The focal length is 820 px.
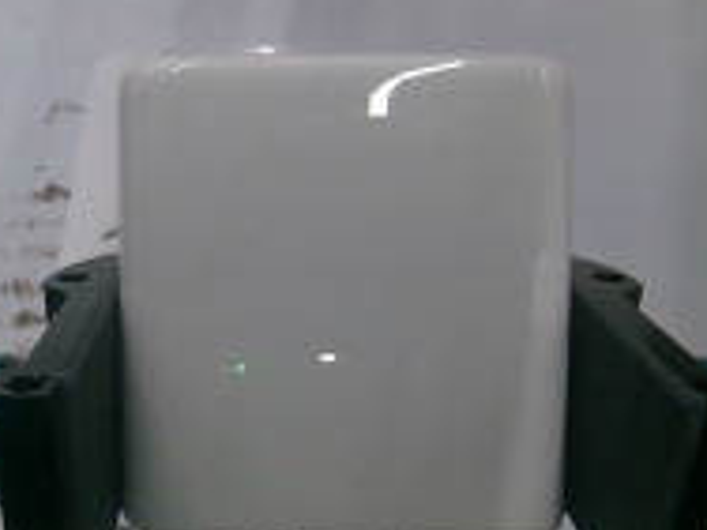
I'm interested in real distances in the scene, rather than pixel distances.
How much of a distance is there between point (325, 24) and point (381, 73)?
0.214 metres

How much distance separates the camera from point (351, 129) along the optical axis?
8.6 cm

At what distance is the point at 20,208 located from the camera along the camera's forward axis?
0.271 metres

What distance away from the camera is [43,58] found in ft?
0.960

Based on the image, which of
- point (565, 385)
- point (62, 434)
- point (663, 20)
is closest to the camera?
point (62, 434)

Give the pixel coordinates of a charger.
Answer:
[336,298]

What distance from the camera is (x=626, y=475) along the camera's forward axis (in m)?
0.085

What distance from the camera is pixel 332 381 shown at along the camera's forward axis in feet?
0.289

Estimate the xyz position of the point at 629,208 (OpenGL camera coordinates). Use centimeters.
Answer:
(8.3, 1.7, -25.9)

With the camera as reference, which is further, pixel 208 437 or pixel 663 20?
pixel 663 20

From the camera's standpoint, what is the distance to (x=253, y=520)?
0.292 feet

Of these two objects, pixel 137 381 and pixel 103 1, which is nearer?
pixel 137 381

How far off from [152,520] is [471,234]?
0.155 feet

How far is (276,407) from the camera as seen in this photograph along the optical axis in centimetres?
8.8

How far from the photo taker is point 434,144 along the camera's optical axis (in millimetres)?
87

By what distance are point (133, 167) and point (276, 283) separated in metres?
0.020

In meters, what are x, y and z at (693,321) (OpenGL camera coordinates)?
(0.097, -0.017, -0.246)
